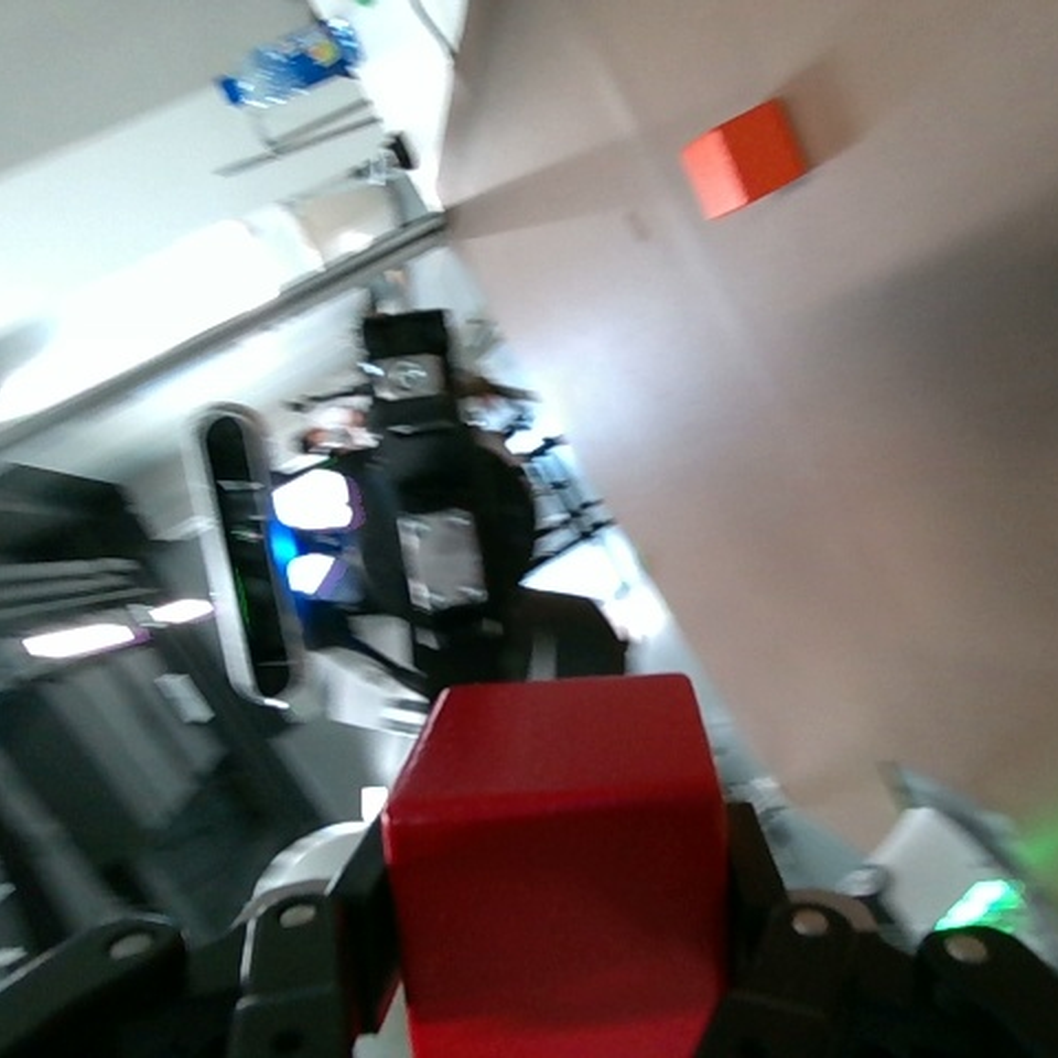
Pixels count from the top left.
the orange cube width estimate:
0.050 m
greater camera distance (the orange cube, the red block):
The orange cube
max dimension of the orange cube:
0.075 m
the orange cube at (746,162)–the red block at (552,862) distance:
0.492 m
